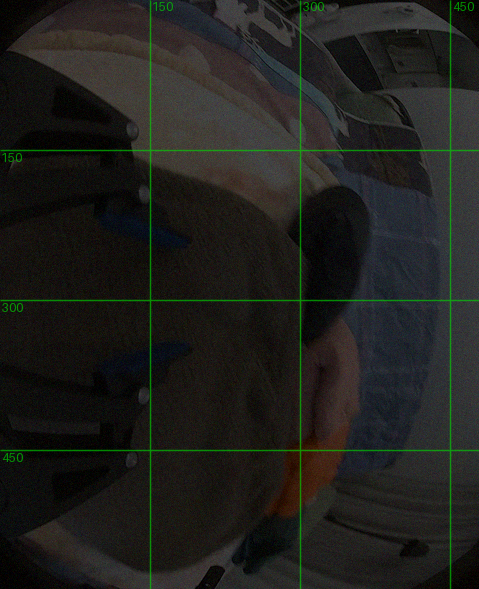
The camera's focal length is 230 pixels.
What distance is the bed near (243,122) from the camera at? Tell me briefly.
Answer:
Approximately 27.5 cm.
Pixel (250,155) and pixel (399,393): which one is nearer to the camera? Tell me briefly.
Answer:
pixel (250,155)
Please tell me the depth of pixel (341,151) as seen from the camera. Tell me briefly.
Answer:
About 77.4 cm.
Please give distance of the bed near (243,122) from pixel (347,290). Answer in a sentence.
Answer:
My estimate is 31.0 cm.
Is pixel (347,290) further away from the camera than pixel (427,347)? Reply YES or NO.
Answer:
NO.
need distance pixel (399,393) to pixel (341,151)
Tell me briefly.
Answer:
roughly 113.6 cm
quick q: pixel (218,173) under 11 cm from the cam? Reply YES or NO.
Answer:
NO.
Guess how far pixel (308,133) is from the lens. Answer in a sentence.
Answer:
Its depth is about 45.6 cm.
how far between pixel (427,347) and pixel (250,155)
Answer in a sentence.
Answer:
It comes to 107.9 cm.
